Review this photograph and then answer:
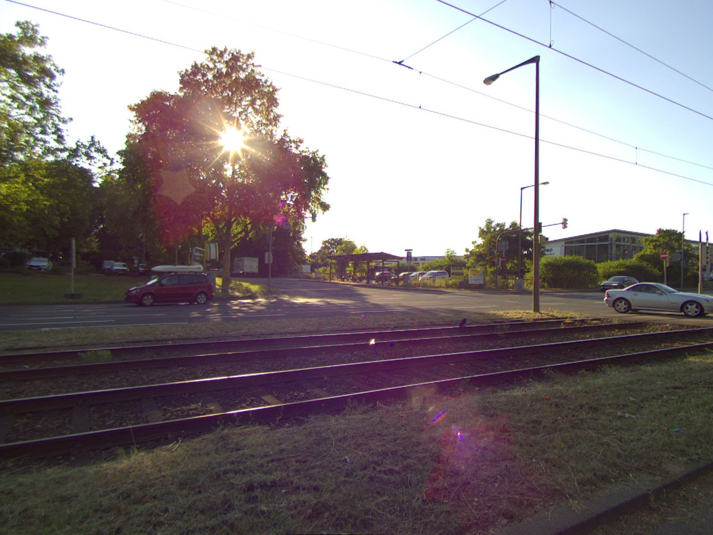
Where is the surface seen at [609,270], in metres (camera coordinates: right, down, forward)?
(32.86, 0.44, 59.16)

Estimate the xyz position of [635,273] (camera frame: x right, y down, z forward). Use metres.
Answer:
(37.05, 0.77, 60.67)

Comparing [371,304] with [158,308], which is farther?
[371,304]

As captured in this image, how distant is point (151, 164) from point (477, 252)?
3324cm

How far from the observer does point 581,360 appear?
25.3 feet

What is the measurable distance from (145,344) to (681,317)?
16.6 metres

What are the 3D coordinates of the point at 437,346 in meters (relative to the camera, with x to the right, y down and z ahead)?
(1.66, 1.57, 9.13)

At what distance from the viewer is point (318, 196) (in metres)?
46.5

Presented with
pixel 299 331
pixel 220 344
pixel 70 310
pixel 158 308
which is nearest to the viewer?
pixel 220 344

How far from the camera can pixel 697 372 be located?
6.39 metres

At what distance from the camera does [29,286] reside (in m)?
24.5

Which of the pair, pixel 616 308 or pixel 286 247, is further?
pixel 286 247

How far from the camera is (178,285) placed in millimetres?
21869

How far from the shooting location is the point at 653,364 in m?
7.07

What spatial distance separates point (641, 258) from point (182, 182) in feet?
192

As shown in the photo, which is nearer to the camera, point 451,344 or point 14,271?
point 451,344

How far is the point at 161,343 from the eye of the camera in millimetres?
8491

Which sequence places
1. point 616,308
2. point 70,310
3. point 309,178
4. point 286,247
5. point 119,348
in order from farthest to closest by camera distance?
point 286,247 > point 309,178 > point 616,308 > point 70,310 > point 119,348

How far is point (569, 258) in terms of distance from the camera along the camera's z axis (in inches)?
2044

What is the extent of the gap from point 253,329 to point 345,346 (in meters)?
2.57

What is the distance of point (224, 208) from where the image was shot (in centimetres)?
4642

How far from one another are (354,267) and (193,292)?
121 ft

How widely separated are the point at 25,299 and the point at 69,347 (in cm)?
1764
